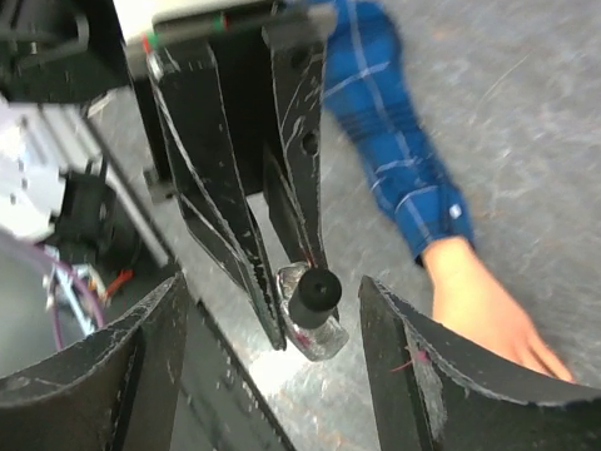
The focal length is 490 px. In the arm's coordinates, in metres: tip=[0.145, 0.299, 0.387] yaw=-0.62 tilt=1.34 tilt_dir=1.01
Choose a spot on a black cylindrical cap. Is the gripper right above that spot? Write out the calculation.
Black cylindrical cap: at (317, 293)
Going straight down, the gripper lands at: (298, 318)
Offset right in the picture ≈ 0.010 m
Offset up in the picture ≈ 0.003 m
Picture right, in the arm's axes = (cos(yaw), sin(yaw)) = (cos(-0.62), sin(-0.62)) = (0.814, -0.581)
Picture up, in the arm's axes = (-sin(yaw), cos(yaw)) = (0.581, 0.814)
Move = offset right * picture right + offset up * picture up = 0.010 * (0.814, -0.581) + 0.003 * (0.581, 0.814) = (0.010, -0.003) m
New position = tip + move = (0.145, 0.299) + (0.010, -0.003) = (0.155, 0.296) m
Length of the move = sqrt(0.010^2 + (-0.003)^2) = 0.010 m
Lined up (within 0.02 m)? 0.010 < 0.02, so yes
